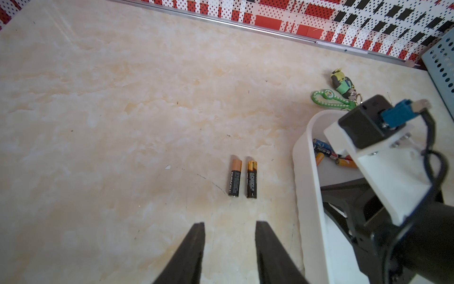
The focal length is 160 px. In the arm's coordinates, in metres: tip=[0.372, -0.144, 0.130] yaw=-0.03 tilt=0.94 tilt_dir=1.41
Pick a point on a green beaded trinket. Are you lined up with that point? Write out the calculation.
Green beaded trinket: at (331, 98)
Where the gripper would land if lowered straight down: (212, 227)
Error right in the picture ≈ 0.226 m
Error up in the picture ≈ 0.214 m
Picture right, in the arm's axes = (cos(yaw), sin(yaw)) = (cos(-0.03), sin(-0.03)) = (1.000, -0.030)
Picture up, in the arm's axes = (-sin(yaw), cos(yaw)) = (0.030, 1.000)
Move = error right × picture right + error up × picture up = 0.226 × (1.000, -0.030) + 0.214 × (0.030, 1.000) = (0.232, 0.207) m
Goal = tip + move = (0.372, -0.144) + (0.232, 0.207) = (0.604, 0.063) m
Length of the move = √(0.232² + 0.207²) = 0.311 m
Lined up (within 0.02 m)? 0.311 ≥ 0.02, so no
